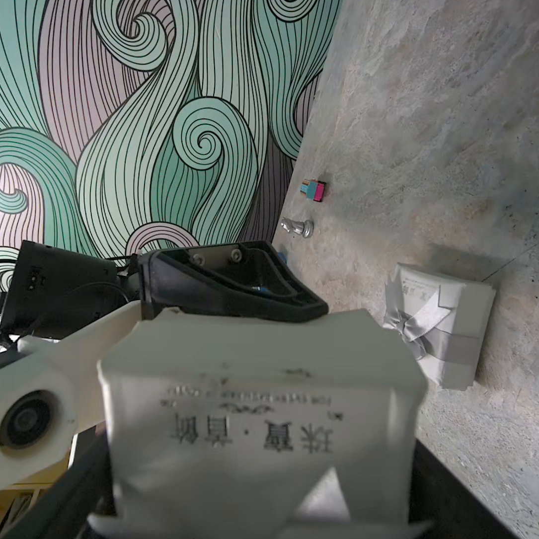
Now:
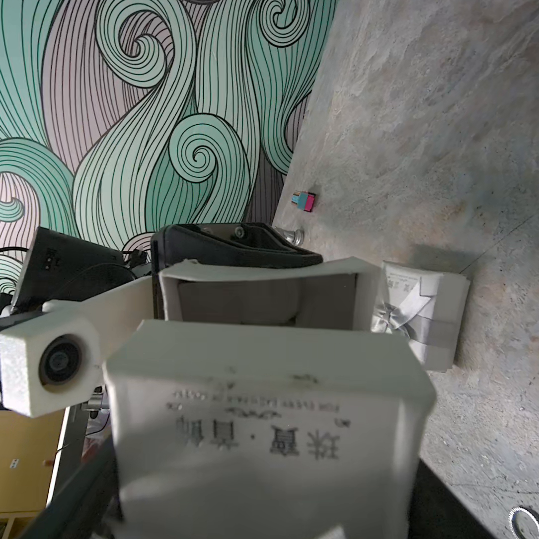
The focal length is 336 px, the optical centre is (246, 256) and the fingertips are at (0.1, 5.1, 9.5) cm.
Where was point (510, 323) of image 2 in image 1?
out of view
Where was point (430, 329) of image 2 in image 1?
[450, 344]
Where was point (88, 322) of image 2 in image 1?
[60, 373]
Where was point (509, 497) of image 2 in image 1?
[535, 534]
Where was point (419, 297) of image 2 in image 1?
[437, 308]
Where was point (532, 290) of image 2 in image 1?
out of view
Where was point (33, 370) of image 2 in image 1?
out of view
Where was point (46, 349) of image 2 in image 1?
[8, 411]
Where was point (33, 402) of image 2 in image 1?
out of view
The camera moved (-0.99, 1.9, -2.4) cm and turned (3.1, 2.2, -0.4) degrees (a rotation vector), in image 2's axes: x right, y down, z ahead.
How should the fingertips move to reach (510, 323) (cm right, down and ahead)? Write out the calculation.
Match in image 1: out of view, so can't triangulate
Depth by eye ≈ 24.1 cm
Right of the camera ≈ 18.9 cm
Down from the camera ≈ 4.5 cm
From the fingertips = (right, down, depth) − fingertips = (18.9, 4.5, 24.1) − (0.1, 5.1, 9.5) = (18.8, -0.6, 14.6) cm
Is that point where the fingertips would close? no
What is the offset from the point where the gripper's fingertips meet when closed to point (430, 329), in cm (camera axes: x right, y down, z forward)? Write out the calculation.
Match in image 1: (450, 344)
Lens distortion: small
Corrected for the turn = (450, 344) rotated by (-3.1, -2.2, 0.4) degrees = (435, 363)
Shift in y = 363 − 329 = 34 px
Pixels from centre = 363 − 256 = 107 px
Depth = (focal length × move down − pixels from centre × move ahead) / shift = (336 × 1.9 − 107 × (-2.4)) / 34 = (638.4 − (-256.8)) / 34 = 895.2 / 34 = 26.3 cm
Right of the camera ≈ 14.4 cm
Down from the camera ≈ 5.4 cm
From the fingertips = (right, down, depth) − fingertips = (14.4, 5.4, 26.3) − (0.1, 5.1, 9.5) = (14.3, 0.3, 16.8) cm
Is that point where the fingertips would close? no
